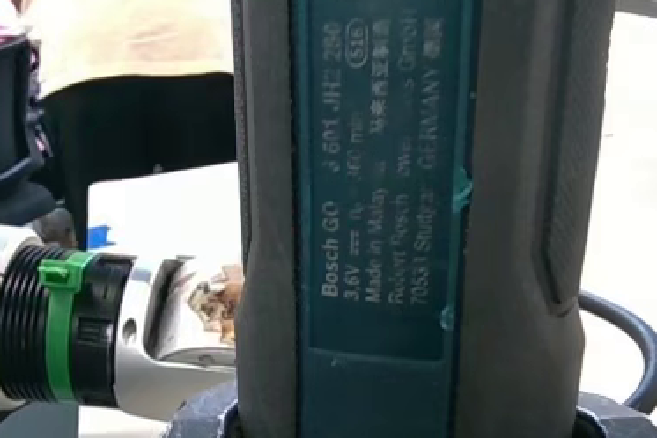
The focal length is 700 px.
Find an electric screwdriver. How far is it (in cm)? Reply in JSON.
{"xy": [423, 43], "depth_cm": 5.5}
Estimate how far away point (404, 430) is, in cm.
6.4
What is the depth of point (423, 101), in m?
0.056
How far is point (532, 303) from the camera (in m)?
0.062
